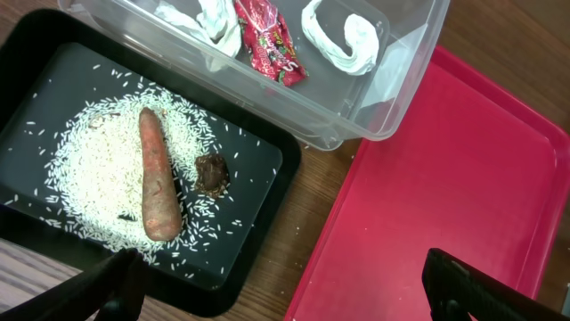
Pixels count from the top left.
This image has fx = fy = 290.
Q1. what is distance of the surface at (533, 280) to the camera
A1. about 373mm

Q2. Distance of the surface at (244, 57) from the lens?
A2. about 306mm

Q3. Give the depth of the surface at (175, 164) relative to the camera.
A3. about 291mm

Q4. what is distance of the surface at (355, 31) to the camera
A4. about 318mm

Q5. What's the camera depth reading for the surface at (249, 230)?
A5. about 306mm

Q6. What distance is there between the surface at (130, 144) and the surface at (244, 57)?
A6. about 145mm

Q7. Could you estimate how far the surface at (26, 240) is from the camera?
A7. about 238mm

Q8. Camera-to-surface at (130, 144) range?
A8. about 284mm

